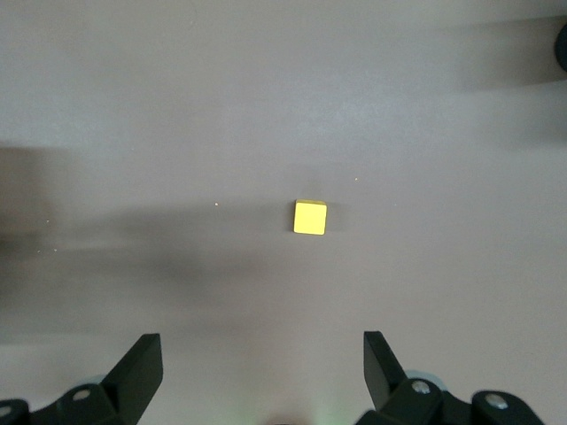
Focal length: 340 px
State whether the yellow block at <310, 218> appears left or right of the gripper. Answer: right
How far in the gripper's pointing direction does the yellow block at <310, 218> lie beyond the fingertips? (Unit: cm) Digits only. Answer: 40.0
